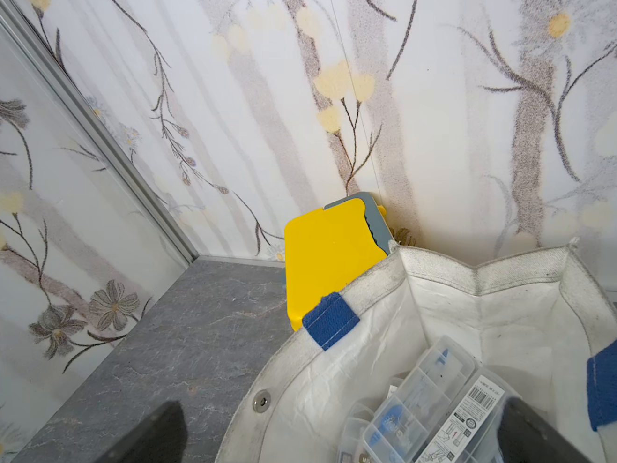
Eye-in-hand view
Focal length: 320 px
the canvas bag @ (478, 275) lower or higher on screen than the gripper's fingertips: higher
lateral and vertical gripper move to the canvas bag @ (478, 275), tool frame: right by 10.4 centimetres, down by 3.8 centimetres
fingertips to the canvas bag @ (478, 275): 17.7 centimetres
